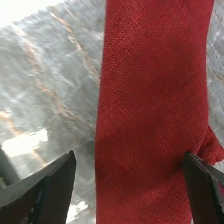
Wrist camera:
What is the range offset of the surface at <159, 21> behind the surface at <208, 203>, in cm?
3.2 centimetres

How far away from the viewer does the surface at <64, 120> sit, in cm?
15.4 centimetres

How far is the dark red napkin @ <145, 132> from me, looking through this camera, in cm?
14.2 centimetres

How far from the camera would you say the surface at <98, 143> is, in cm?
14.8 centimetres

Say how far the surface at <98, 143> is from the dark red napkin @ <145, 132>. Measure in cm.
3.0 centimetres

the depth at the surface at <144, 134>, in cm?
14.2 centimetres

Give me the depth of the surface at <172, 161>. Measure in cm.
14.6 centimetres

